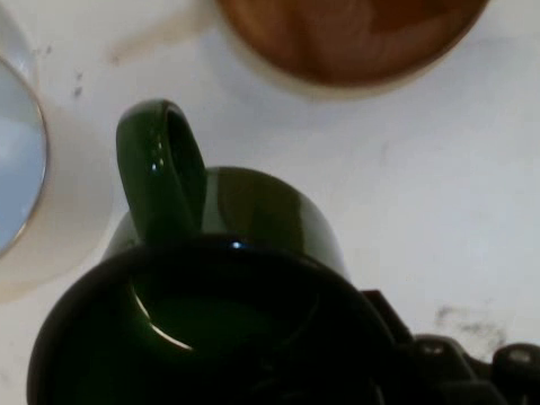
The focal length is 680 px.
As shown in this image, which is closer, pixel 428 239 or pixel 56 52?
pixel 428 239

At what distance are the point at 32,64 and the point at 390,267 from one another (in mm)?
228

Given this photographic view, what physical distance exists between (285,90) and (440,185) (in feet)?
0.310

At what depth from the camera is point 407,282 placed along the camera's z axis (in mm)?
347

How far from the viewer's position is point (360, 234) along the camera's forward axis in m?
0.353

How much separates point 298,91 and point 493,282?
0.138 m

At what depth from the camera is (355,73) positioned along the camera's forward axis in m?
0.352

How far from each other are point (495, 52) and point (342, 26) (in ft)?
0.258

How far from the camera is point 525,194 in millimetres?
347

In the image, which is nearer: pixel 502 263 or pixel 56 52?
pixel 502 263

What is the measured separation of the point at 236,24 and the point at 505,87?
0.461 ft

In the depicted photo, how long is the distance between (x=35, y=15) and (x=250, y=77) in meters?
0.131

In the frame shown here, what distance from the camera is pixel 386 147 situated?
35.7 cm

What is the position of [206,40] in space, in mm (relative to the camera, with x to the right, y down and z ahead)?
(-35, -89, 376)

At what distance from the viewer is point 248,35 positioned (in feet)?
1.166

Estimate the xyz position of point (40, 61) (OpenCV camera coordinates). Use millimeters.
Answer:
(-131, -80, 385)

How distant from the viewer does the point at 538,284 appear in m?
0.341

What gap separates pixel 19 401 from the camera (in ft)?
1.190

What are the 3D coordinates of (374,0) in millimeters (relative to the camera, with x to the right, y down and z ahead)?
(53, -103, 355)

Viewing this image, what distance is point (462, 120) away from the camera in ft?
1.163
